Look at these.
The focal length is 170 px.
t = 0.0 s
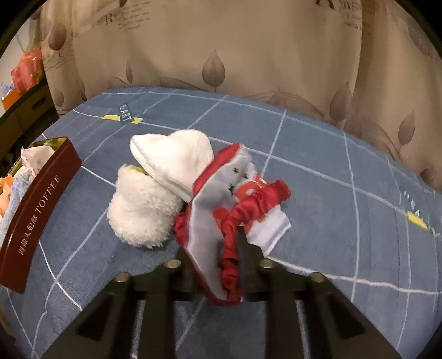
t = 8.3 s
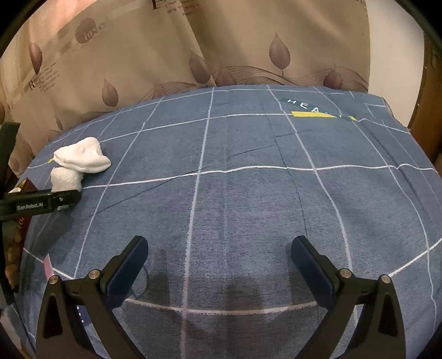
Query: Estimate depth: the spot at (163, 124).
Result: Roughly 26.7 cm
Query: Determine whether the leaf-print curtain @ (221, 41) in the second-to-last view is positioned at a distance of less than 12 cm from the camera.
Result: No
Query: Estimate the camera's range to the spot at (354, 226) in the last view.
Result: Roughly 11.0 cm
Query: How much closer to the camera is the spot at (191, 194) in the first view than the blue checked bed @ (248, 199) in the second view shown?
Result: 2.4 cm
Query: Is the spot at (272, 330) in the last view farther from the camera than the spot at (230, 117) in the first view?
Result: No
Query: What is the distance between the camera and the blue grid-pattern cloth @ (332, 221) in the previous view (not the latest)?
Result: Roughly 14.4 cm
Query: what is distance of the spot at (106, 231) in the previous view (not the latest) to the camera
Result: Roughly 13.1 cm
